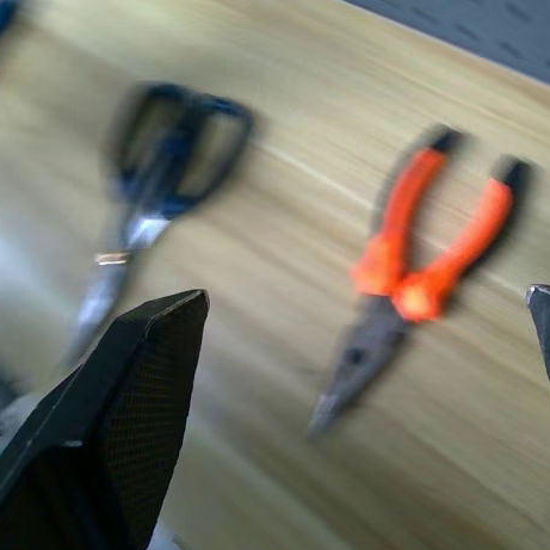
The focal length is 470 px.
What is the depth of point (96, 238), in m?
0.274
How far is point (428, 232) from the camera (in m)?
0.228
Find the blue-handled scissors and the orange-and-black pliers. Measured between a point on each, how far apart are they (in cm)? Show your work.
Blue-handled scissors: at (168, 121), depth ~ 27.9 cm
Orange-and-black pliers: at (405, 300), depth ~ 21.3 cm
Gap in the image plane ~ 16.3 cm
Depth gap = 27.9 - 21.3 = 6.6 cm
Distance = sqrt(gap in the image plane**2 + depth gap**2) = sqrt(16.3**2 + 6.6**2) = 17.6 cm
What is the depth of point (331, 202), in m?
0.245
